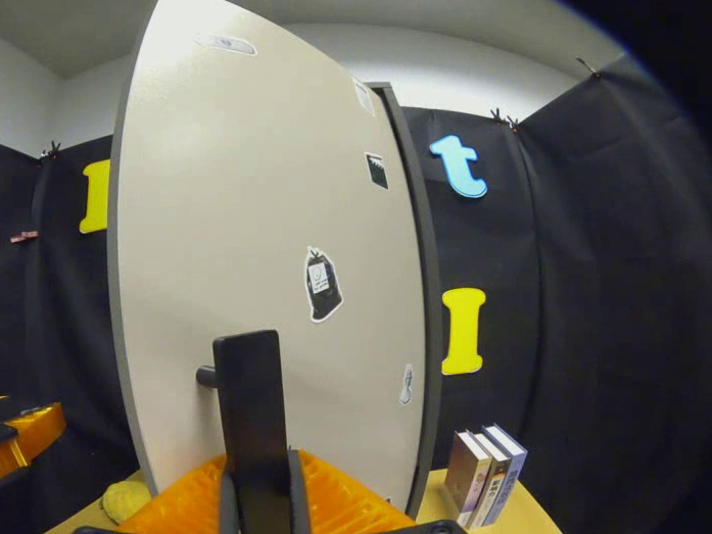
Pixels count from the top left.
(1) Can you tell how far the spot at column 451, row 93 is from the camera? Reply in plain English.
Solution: From where the picture was taken, the spot at column 451, row 93 is about 49.1 inches away.
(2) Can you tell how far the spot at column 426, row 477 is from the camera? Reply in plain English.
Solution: From where the picture was taken, the spot at column 426, row 477 is about 13.3 inches away.
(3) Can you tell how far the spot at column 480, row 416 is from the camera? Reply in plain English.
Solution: From where the picture was taken, the spot at column 480, row 416 is about 38.9 inches away.
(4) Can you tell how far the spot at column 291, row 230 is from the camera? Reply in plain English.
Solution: From where the picture was taken, the spot at column 291, row 230 is about 7.8 inches away.
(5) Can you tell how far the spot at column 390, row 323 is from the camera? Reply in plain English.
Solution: From where the picture was taken, the spot at column 390, row 323 is about 11.4 inches away.
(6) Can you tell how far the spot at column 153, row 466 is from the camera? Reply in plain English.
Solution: From where the picture was taken, the spot at column 153, row 466 is about 3.5 inches away.
